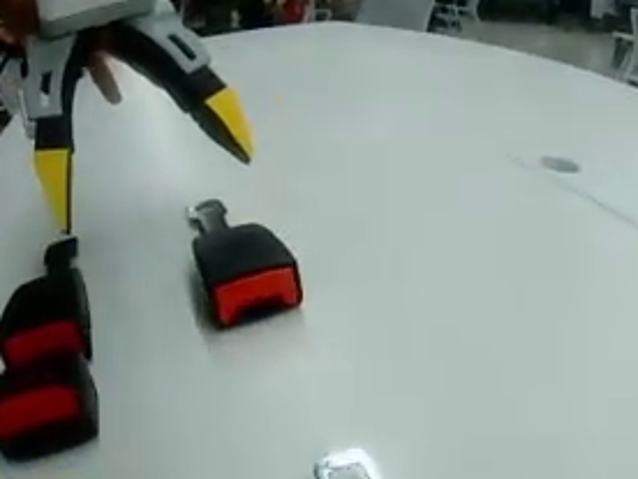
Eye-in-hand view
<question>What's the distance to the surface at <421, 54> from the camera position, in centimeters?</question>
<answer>104.2 centimeters from the camera.</answer>
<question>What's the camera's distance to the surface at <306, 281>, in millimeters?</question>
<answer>The camera is 288 millimeters from the surface at <306, 281>.</answer>
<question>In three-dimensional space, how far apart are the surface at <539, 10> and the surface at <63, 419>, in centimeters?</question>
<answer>About 630.3 centimeters.</answer>
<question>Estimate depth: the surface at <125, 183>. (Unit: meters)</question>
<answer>The surface at <125, 183> sits about 0.458 meters away.</answer>
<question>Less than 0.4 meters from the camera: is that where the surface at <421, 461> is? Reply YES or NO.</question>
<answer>YES.</answer>
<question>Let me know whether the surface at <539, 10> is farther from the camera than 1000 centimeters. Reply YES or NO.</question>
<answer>NO.</answer>
